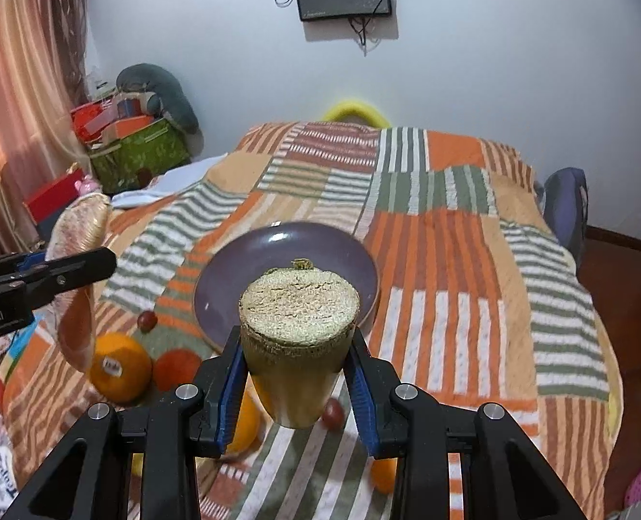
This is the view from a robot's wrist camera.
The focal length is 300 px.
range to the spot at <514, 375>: 8.5 inches
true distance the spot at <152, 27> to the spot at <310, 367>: 76.8 inches
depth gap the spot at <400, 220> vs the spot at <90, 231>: 11.8 inches
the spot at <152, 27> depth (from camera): 43.9 inches
